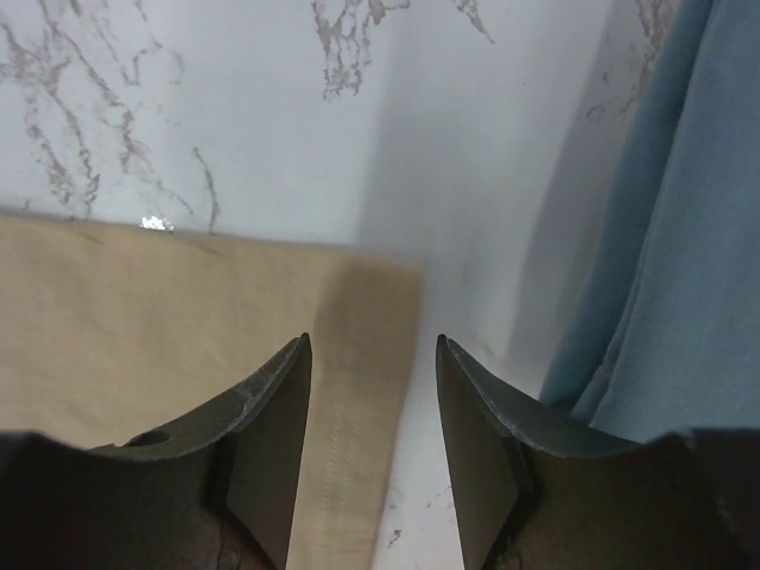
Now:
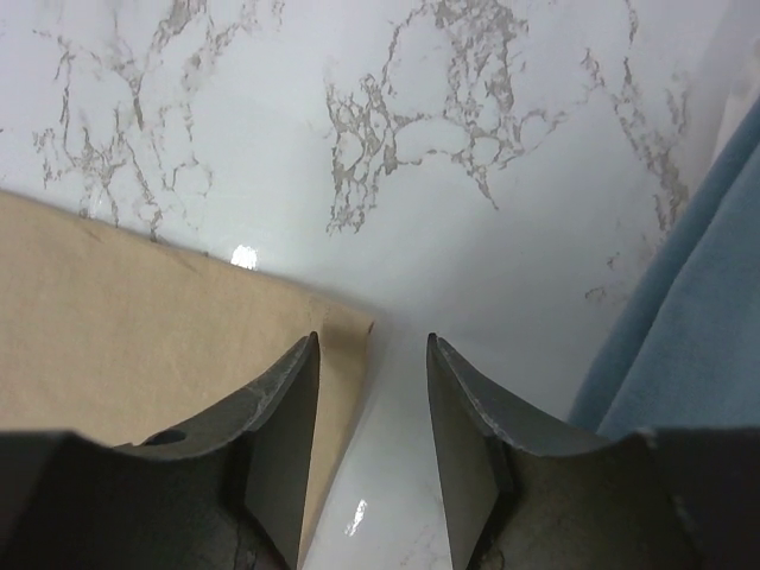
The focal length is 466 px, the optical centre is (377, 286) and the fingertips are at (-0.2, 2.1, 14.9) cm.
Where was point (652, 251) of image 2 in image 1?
[641, 60]
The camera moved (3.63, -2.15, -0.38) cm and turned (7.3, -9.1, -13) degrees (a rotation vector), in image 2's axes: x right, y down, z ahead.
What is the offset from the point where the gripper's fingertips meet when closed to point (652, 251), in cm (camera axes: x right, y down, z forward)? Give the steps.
Match in image 1: (641, 60)
Lens distortion: small
Without the rotation = (641, 60) rotated by (-7.3, 9.1, 13) degrees = (776, 184)
Disparity in x = 776 - 652 = 124 px
Pixels from centre = 776 - 377 = 399 px
Depth = (focal length × move right - pixels from centre × move ahead) / disparity = (466 × 3.63 - 399 × (-0.38)) / 124 = (1691.58 - (-151.62)) / 124 = 1843.2 / 124 = 14.9 cm
Right of the camera = (x - centre x) × depth / focal length = (652 - 377) × 14.9 / 466 = 8.8 cm
Down from the camera = (y - centre y) × depth / focal length = (251 - 286) × 14.9 / 466 = -1.1 cm
Offset = (right, down, depth) - fingertips = (8.8, -1.1, 14.9) - (-0.2, 2.1, 14.9) = (9.0, -3.2, 0.0) cm
Between the fingers? no
